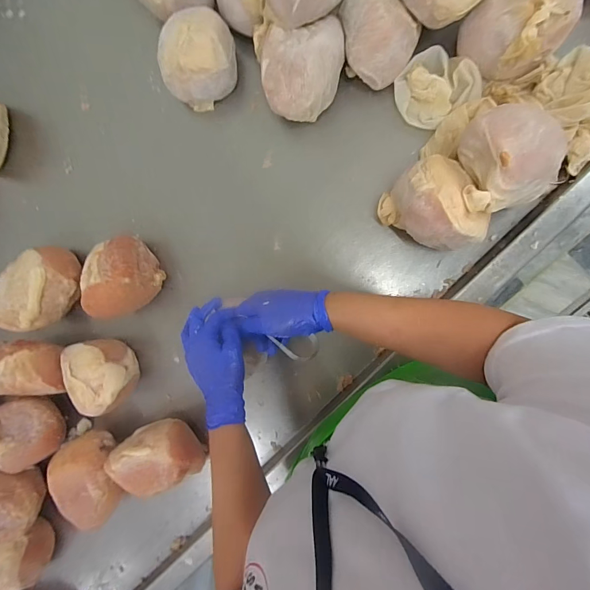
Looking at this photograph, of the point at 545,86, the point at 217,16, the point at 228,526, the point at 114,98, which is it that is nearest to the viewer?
the point at 228,526

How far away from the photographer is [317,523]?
269 mm

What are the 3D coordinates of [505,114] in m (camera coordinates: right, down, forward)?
(0.245, -0.209, 0.403)

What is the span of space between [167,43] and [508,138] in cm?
49.7

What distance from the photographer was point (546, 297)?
1.250 metres

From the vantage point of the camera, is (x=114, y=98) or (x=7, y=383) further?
(x=114, y=98)

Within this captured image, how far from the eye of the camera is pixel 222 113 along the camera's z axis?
60.4 cm

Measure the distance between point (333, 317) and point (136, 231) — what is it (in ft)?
1.425

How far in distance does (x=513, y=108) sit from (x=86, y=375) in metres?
0.703

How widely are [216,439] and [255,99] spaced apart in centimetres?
54.2

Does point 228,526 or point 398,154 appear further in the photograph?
point 398,154

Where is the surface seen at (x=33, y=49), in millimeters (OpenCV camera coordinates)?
(-475, -445, 629)

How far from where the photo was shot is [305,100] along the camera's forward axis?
0.506 metres

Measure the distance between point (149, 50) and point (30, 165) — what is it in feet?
1.000

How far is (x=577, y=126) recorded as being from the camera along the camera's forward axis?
0.476 meters

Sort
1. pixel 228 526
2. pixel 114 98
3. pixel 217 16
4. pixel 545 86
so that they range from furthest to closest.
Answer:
pixel 114 98 > pixel 217 16 > pixel 545 86 > pixel 228 526

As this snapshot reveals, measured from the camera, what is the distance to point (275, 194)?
1.941 ft

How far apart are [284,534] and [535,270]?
1336 millimetres

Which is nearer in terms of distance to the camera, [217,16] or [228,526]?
[228,526]

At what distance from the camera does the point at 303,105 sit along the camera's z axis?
1.675 feet

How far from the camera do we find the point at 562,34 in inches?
17.37

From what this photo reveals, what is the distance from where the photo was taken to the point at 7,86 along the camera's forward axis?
648 millimetres

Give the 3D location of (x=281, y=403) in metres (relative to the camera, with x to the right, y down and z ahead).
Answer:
(-0.024, 0.190, 0.609)
